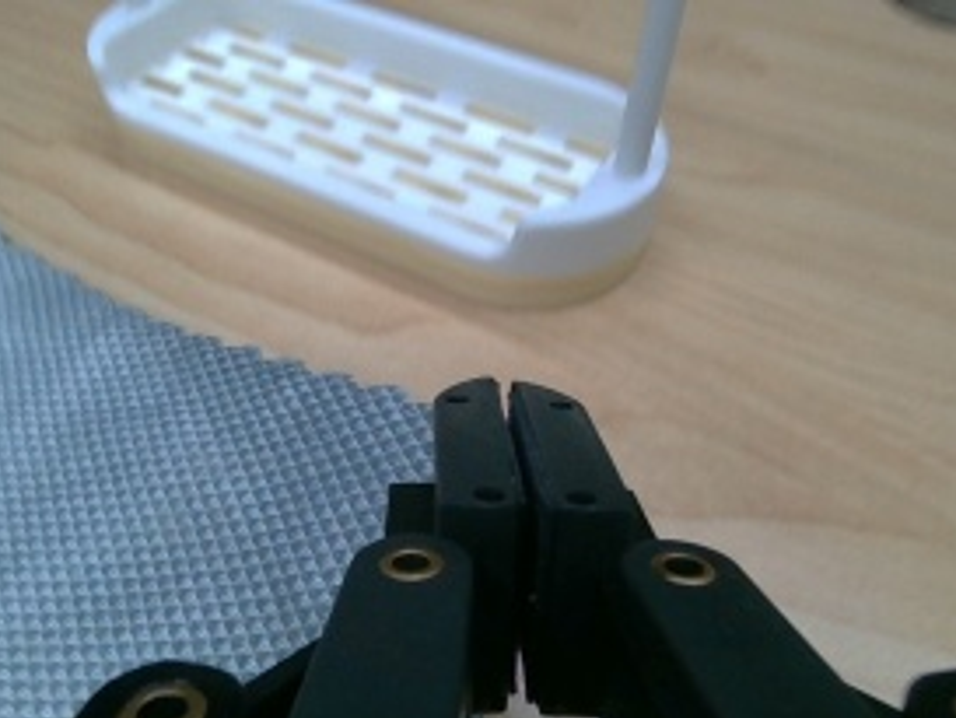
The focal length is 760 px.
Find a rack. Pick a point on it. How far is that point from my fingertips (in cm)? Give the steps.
Where the fingertips would meet: at (500, 464), depth ≈ 11.2 cm
Rack: at (379, 145), depth ≈ 20.3 cm
Forward = object depth - fingertip depth = 20.3 - 11.2 = 9.1 cm
Right of the fingertips ≈ -2.5 cm
Down from the fingertips ≈ -8.0 cm
Distance = sqrt(forward^2 + right^2 + down^2) = sqrt(9.1^2 + (-2.5)^2 + (-8.0)^2) = 12.4 cm
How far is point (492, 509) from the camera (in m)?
0.080
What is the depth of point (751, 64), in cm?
25.4
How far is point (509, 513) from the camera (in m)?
0.080
